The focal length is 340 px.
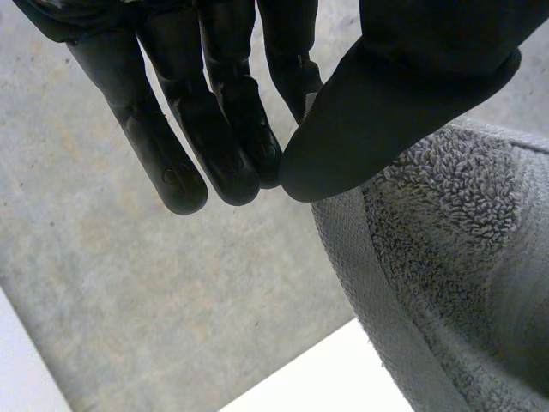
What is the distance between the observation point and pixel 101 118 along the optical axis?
2.171 feet

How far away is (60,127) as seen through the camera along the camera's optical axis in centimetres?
64.8

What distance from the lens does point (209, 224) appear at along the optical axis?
676 millimetres

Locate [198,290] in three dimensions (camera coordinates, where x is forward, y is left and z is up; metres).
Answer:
(0.661, 0.151, -0.160)

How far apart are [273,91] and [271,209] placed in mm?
254

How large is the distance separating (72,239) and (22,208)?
10.8 cm

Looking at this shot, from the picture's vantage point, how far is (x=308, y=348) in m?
0.683

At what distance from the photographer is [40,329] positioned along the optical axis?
2.004 feet

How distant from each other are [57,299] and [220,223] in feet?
1.084

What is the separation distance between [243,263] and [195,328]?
0.154m

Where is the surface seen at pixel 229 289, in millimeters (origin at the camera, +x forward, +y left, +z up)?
(670, 91, -161)

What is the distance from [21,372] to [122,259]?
22.8cm

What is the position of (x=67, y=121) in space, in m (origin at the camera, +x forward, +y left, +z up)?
(0.651, 0.406, 0.171)

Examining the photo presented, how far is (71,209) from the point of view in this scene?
63.8cm

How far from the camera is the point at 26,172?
63.1cm

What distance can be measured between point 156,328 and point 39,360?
201mm

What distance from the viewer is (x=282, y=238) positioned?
69.7 centimetres

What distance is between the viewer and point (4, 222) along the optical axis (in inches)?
24.32
